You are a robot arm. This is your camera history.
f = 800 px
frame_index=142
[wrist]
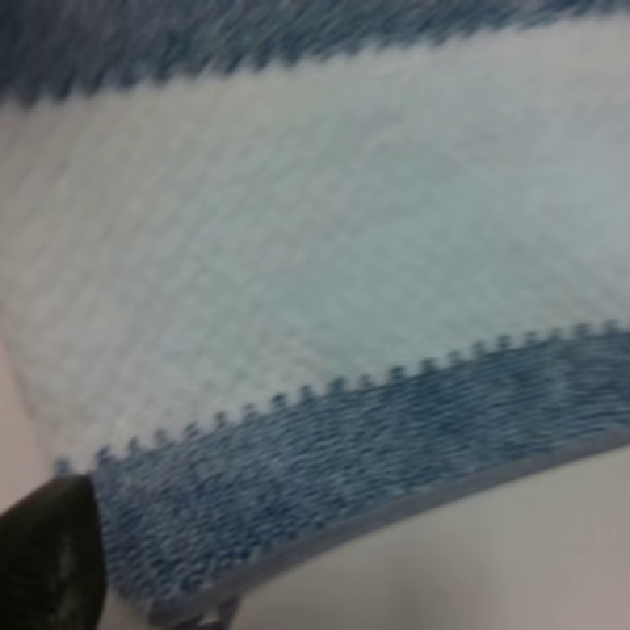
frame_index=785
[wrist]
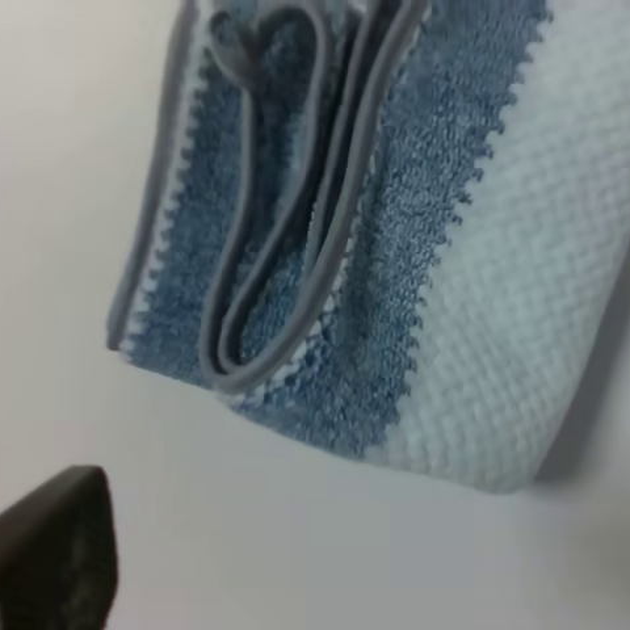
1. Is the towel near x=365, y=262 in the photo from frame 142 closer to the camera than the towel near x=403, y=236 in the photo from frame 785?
Yes
